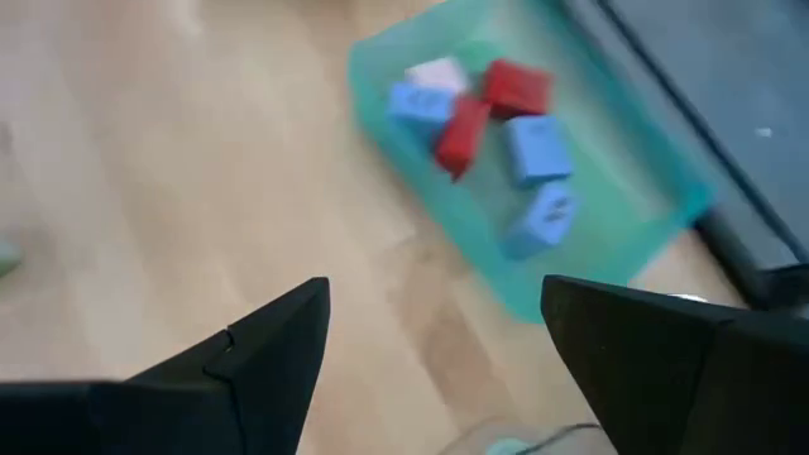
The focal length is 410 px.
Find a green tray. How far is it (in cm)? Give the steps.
Location: (594, 247)
Endpoints: (429, 213), (612, 65)
Size in the image = √((612 − 429)² + (213 − 65)²) = 235 px
Physical size ≈ 19.7 cm
Depth = focal length × physical size / size in the image = 410 × 19.7 / 235 = 34.4 cm
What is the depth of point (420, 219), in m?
0.34
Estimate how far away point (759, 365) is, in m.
0.05
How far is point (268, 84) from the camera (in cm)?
34.7
